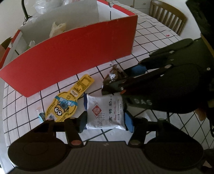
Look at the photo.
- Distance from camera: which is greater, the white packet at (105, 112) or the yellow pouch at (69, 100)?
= yellow pouch
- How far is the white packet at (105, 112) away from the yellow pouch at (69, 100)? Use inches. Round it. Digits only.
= 3
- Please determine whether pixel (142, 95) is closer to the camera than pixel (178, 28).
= Yes.
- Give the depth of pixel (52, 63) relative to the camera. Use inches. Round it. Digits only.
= 6
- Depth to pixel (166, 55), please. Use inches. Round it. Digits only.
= 4
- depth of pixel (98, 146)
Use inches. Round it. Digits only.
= 2
